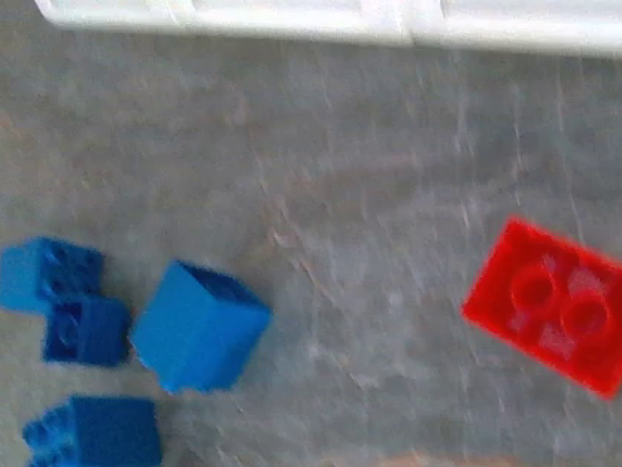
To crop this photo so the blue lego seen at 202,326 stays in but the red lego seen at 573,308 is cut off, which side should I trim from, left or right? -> Right
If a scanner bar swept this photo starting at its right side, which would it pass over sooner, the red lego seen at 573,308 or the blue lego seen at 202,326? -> The red lego
